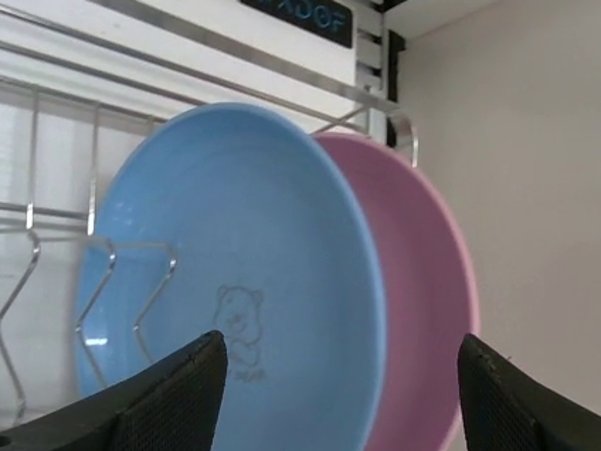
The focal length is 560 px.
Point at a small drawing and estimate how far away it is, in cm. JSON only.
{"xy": [238, 314], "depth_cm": 26.1}
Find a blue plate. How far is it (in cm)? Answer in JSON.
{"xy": [260, 217], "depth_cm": 25.2}
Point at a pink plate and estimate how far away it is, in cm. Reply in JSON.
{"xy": [427, 268], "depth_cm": 25.4}
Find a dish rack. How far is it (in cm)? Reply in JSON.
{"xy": [17, 153], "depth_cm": 28.7}
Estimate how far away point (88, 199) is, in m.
0.311
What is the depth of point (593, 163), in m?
0.412
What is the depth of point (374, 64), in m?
0.497
